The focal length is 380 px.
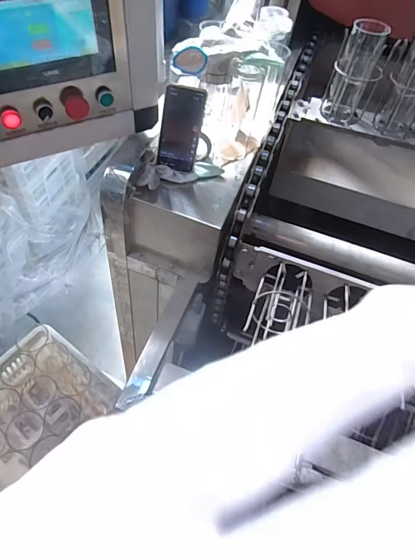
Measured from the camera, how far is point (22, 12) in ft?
1.540

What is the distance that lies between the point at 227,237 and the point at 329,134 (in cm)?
58.5

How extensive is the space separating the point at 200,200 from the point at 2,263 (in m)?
1.155

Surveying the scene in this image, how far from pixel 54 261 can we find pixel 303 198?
1.355 meters

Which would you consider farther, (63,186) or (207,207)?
(63,186)

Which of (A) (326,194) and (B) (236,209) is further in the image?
(A) (326,194)

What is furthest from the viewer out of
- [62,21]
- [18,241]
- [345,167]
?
[18,241]

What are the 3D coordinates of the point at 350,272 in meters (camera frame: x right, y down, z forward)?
(0.293, -0.012, 0.803)

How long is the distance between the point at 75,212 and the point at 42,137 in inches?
54.36

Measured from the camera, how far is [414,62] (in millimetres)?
719

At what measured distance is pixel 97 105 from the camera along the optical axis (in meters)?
0.619

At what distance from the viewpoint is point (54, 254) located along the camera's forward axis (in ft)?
6.246

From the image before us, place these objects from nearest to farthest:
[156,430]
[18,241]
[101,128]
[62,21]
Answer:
1. [156,430]
2. [62,21]
3. [101,128]
4. [18,241]

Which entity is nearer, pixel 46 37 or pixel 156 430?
pixel 156 430

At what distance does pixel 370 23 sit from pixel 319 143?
365 mm

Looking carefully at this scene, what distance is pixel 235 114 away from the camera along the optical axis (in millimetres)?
829

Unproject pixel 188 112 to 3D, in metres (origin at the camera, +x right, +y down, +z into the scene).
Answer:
(-0.036, -0.304, 0.675)

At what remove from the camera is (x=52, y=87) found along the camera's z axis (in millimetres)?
572

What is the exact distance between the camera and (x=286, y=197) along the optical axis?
1.087 metres

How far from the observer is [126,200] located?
0.699 metres

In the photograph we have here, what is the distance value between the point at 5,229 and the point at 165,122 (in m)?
1.118

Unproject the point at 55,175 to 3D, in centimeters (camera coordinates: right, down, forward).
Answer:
(-73.9, -49.0, 176.3)

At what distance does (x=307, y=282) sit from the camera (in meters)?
0.689
